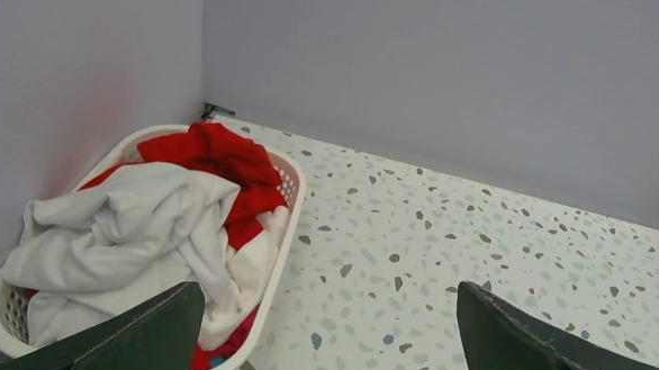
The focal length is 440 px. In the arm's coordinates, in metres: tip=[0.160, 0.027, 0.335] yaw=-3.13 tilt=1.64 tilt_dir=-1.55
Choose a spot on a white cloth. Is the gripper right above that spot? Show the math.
White cloth: pixel (104, 247)
Going straight down, the gripper lands: below the picture
Gap right in the picture: about -0.162 m
Gap up in the picture: about 0.160 m
Picture right, in the arm's axes = (cos(yaw), sin(yaw)) = (cos(-3.13), sin(-3.13)) = (-1.000, -0.012)
Picture up, in the arm's axes = (-sin(yaw), cos(yaw)) = (0.012, -1.000)
Move = gap right * picture right + gap up * picture up = -0.162 * (-1.000, -0.012) + 0.160 * (0.012, -1.000) = (0.164, -0.158) m
Goal = tip + move = (0.160, 0.027) + (0.164, -0.158) = (0.324, -0.131) m
Distance to move = sqrt(0.164^2 + (-0.158)^2) = 0.228 m
Lined up (within 0.02 m)? 0.228 >= 0.02, so no
